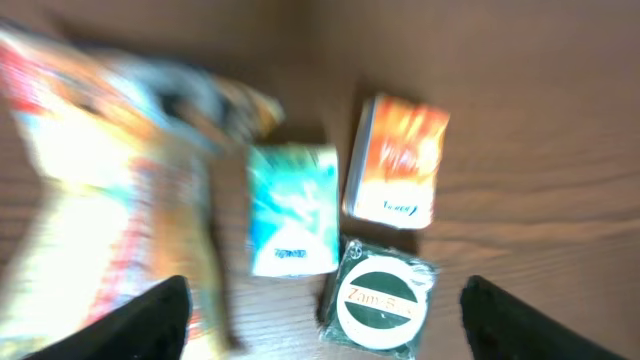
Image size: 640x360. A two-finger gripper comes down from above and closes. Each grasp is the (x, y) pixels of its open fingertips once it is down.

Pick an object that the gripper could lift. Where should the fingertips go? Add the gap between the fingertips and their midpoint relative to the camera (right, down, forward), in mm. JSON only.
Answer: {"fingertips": [[325, 170], [443, 151]], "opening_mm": 87, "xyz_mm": [44, -14, 222]}

